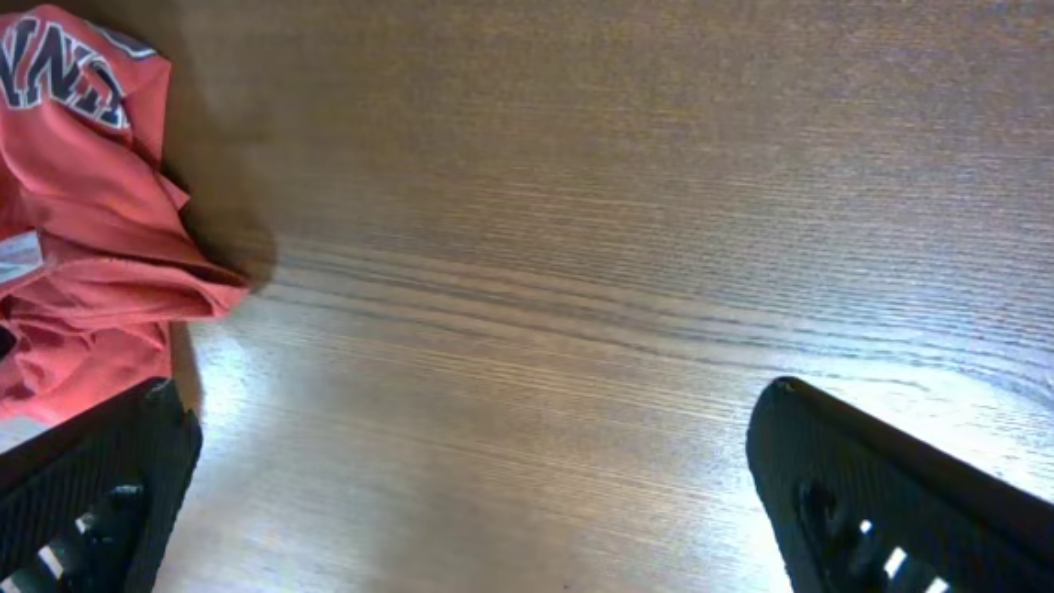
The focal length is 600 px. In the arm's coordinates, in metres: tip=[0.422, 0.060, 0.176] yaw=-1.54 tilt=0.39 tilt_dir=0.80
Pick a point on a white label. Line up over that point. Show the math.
White label: at (4, 261)
Going straight down, the gripper lands at: (586, 276)
Offset right in the image: about -0.286 m
Offset up in the image: about 0.002 m
Image right, in the arm's axes = (cos(yaw), sin(yaw)) = (cos(-1.54), sin(-1.54)) = (0.031, -1.000)
Image up, in the arm's axes = (-sin(yaw), cos(yaw)) = (1.000, 0.031)
Move = offset right * image right + offset up * image up = -0.286 * (0.031, -1.000) + 0.002 * (1.000, 0.031) = (-0.007, 0.286) m
Goal = tip + move = (0.422, 0.060) + (-0.007, 0.286) = (0.415, 0.346) m
Length of the move = sqrt((-0.007)^2 + 0.286^2) = 0.286 m
Lined up already (within 0.02 m)? 0.286 >= 0.02, so no
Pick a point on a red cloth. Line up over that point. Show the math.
Red cloth: at (24, 90)
Going straight down, the gripper lands at: (586, 276)
Offset right in the image: about -0.263 m
Offset up in the image: about 0.086 m
Image right, in the arm's axes = (cos(yaw), sin(yaw)) = (cos(-1.54), sin(-1.54)) = (0.031, -1.000)
Image up, in the arm's axes = (-sin(yaw), cos(yaw)) = (1.000, 0.031)
Move = offset right * image right + offset up * image up = -0.263 * (0.031, -1.000) + 0.086 * (1.000, 0.031) = (0.078, 0.266) m
Goal = tip + move = (0.422, 0.060) + (0.078, 0.266) = (0.500, 0.326) m
Length of the move = sqrt(0.078^2 + 0.266^2) = 0.277 m
Lined up already (within 0.02 m)? 0.277 >= 0.02, so no
